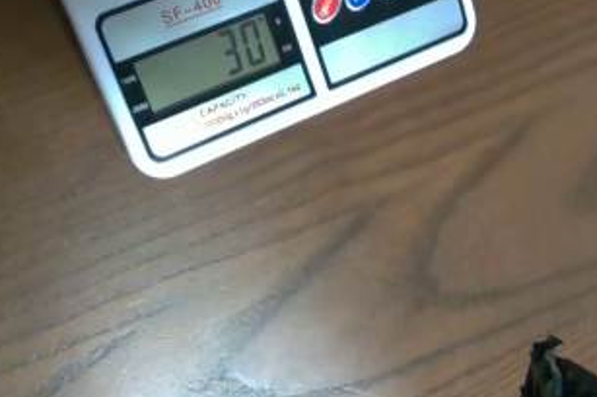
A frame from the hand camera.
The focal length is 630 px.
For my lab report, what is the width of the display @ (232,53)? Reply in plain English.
Width-wise, the display @ (232,53) comes in at 1.9 cm.
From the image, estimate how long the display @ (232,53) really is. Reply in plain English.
At full length, the display @ (232,53) measures close to 5.1 cm.
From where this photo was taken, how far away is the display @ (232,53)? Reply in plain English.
The distance from the camera to the display @ (232,53) is 23.0 cm.
